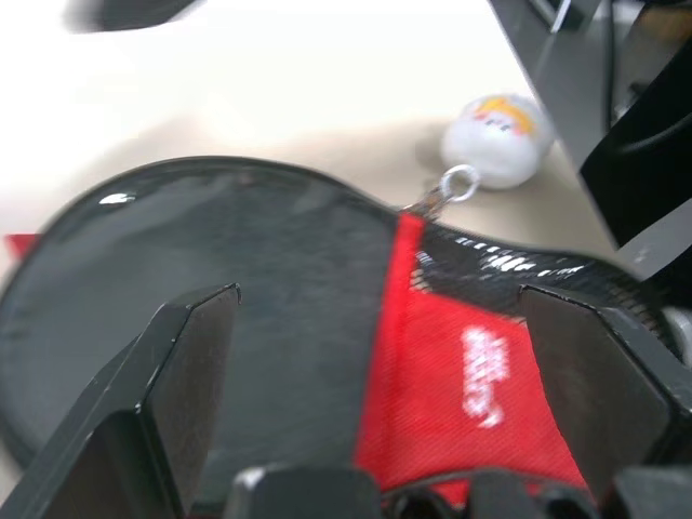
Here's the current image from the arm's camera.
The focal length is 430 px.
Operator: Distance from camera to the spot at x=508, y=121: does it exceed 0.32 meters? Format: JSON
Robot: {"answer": false}
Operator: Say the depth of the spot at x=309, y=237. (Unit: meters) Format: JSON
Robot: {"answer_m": 0.220}
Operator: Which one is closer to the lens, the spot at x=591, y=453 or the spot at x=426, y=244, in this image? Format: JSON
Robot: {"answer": "spot at x=591, y=453"}
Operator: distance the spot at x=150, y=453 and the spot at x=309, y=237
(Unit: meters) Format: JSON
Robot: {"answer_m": 0.165}
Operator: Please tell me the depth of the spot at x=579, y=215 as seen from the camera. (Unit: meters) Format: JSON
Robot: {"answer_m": 0.272}
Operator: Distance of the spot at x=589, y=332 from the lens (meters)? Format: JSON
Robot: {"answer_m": 0.076}
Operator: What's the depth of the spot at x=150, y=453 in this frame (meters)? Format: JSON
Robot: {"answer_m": 0.060}
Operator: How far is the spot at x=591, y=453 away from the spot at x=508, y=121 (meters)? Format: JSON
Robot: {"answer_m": 0.218}
